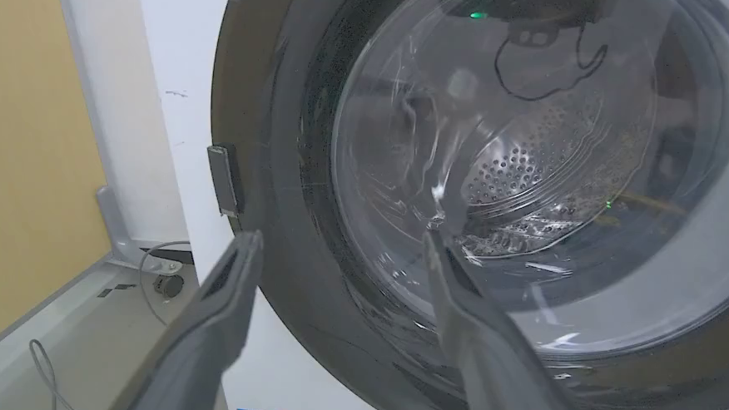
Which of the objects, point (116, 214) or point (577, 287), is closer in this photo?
point (577, 287)

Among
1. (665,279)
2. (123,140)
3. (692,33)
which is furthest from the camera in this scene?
(123,140)

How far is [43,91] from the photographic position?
803 millimetres

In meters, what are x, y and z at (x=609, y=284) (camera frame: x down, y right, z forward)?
(0.075, 0.232, 0.388)

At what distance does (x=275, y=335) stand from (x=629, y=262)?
36.5 cm

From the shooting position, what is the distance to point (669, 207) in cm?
35.7

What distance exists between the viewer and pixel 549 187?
379 millimetres

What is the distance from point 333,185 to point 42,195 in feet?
2.606

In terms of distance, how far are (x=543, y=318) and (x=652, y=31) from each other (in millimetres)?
266

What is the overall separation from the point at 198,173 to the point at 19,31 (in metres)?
0.695

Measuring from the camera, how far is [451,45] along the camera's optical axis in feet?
1.094

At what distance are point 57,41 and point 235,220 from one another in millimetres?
789

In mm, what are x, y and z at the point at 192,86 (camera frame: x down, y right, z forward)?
(-101, -146, 340)

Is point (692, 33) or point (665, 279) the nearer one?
point (692, 33)

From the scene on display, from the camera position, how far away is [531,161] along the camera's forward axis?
372 mm

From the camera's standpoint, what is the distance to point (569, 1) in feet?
1.015

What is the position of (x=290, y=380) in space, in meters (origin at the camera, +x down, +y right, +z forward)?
(0.209, -0.088, 0.472)

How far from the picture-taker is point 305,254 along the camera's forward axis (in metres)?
0.368

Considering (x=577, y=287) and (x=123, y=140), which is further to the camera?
(x=123, y=140)

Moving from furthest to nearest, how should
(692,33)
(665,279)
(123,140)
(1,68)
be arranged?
(123,140) → (1,68) → (665,279) → (692,33)

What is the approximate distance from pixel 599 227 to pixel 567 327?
10.4 centimetres

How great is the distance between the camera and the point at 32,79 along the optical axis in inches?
30.62

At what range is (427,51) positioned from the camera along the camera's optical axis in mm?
335
